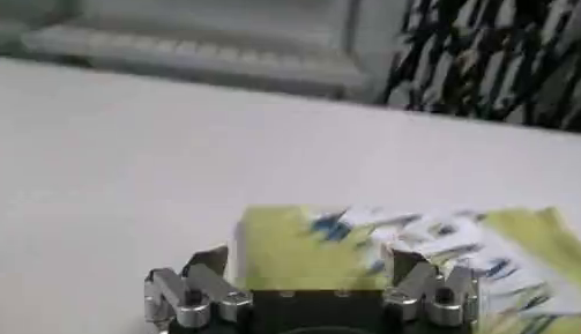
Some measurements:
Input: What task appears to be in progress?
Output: Handling a piece of cloth, apparently.
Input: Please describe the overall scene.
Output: A robotic gripper with black and silver fingers extends over a white surface towards a cloth-like item patterned in yellow-green, white and blue. Behind the surface are a pale grey structure and a dark, cluttered area. The image is somewhat blurred.
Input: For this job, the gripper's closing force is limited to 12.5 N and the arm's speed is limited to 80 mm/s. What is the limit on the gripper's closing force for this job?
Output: The gripper's closing force is limited to 12.5 N.
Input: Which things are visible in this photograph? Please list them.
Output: A white surface, a patterned cloth-like item, a two-fingered gripper, a pale grey structure and a dark, cluttered area in the background are visible.
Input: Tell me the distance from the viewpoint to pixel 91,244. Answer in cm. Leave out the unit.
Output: 24.7
